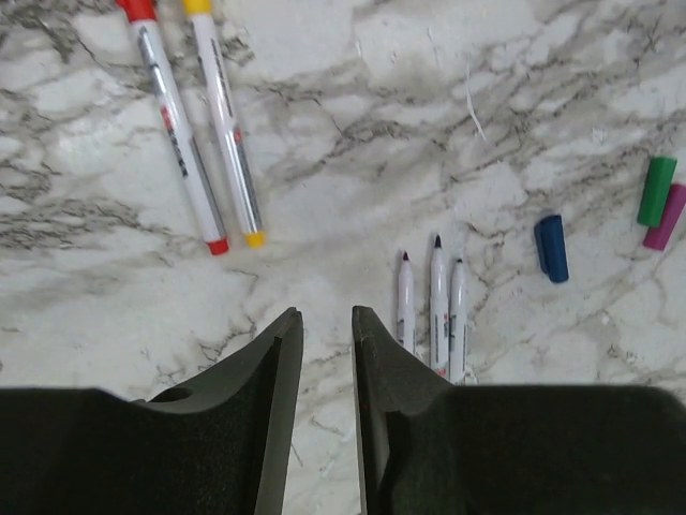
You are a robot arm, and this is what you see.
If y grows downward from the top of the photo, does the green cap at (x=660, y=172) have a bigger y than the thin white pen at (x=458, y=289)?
No
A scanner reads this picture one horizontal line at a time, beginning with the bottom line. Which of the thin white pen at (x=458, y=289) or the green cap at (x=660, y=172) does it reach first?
The thin white pen
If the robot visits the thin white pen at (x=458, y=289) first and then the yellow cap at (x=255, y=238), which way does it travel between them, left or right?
Left
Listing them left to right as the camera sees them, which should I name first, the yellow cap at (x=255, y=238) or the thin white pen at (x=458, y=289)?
The yellow cap
